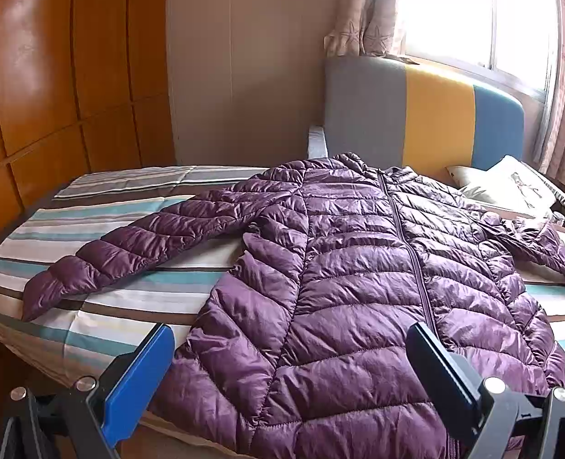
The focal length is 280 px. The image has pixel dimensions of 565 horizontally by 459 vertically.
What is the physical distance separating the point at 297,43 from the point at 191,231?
4.607 feet

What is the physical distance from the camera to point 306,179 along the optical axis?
0.545m

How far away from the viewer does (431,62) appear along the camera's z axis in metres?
1.232

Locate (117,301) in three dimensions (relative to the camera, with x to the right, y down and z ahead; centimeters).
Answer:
(-21.3, 8.9, 31.0)

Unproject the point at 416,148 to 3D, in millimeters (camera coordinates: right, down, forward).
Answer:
(628, -390, 1184)

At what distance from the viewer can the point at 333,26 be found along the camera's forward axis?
121.5 cm

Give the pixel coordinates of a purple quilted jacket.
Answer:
(348, 289)

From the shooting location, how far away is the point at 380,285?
0.956 ft

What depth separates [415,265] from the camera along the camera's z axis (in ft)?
1.067

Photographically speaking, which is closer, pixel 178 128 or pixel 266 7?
pixel 266 7

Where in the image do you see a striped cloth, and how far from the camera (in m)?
(115,289), 0.327 m

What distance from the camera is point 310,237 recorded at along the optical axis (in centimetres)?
40.2

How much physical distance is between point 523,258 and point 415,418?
407 millimetres

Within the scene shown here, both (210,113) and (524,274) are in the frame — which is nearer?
(524,274)

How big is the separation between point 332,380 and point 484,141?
4.814 feet

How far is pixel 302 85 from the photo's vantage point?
4.726 ft

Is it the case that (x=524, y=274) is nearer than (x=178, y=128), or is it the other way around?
(x=524, y=274)

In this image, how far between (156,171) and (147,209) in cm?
24.1

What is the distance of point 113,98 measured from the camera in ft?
3.578
